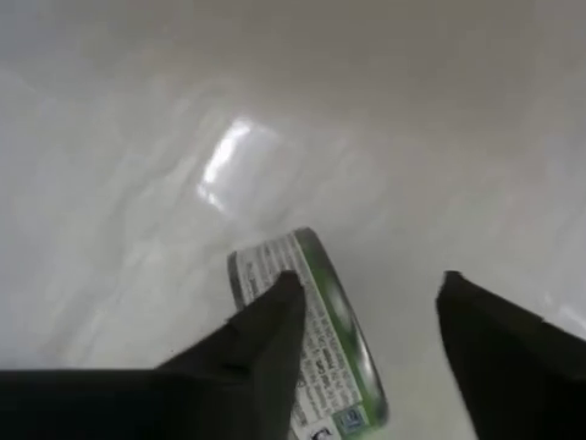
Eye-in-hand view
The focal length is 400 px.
viewer distance to the spot at <304, 141>	209 millimeters.
viewer distance to the spot at <54, 347>	209 millimeters.
viewer distance to the spot at <191, 355>	65 millimeters.
viewer distance to the spot at <509, 389>	65 millimeters.
viewer distance to the spot at <203, 230>	209 millimeters.
viewer distance to the spot at <0, 131>	207 millimeters.
camera range to the spot at <26, 172>	208 millimeters.
